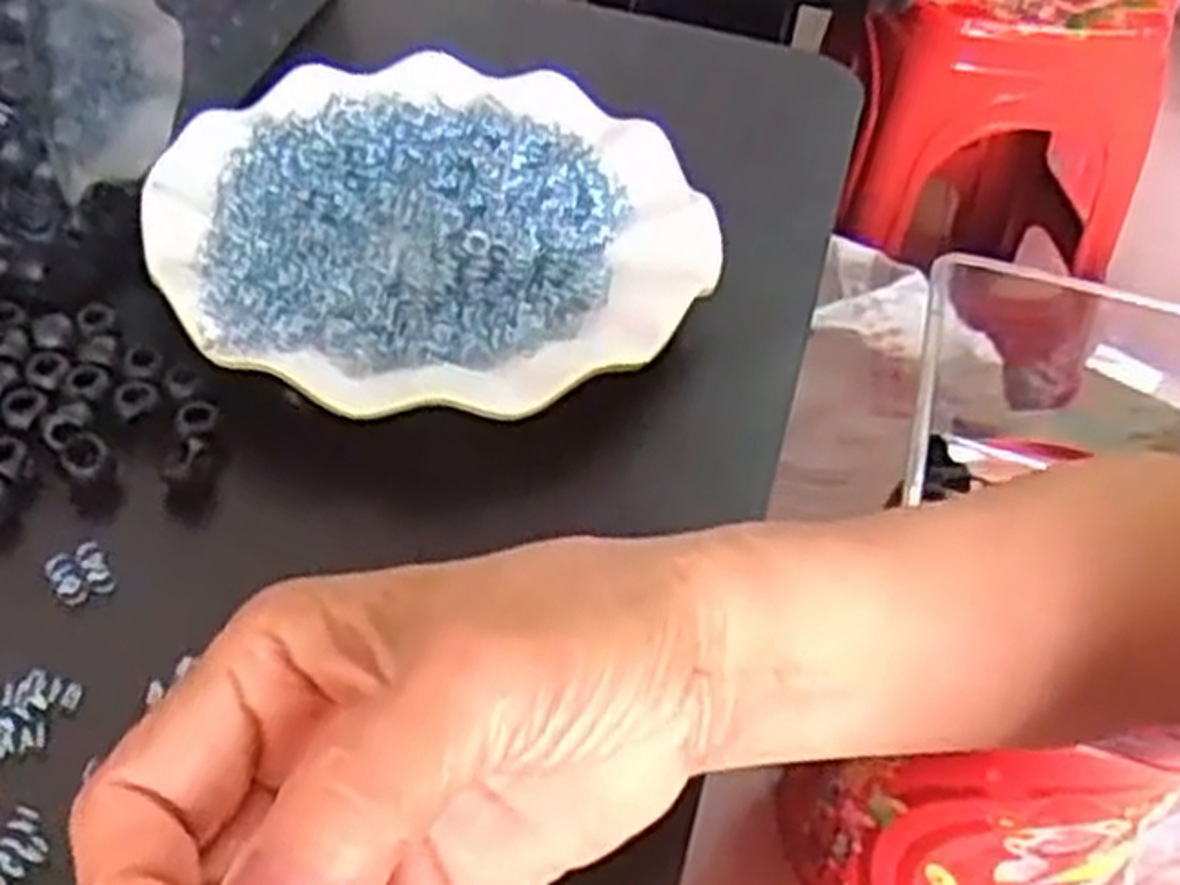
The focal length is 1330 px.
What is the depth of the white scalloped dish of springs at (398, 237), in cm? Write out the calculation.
Edges: (140, 237), (720, 237)
Real span ~ 20.0 cm
Apparent span = 720 - 140 = 580 px
Distance from the camera = focal length * real span / apparent span = 1330 * 20.0 / 580 = 45.9 cm
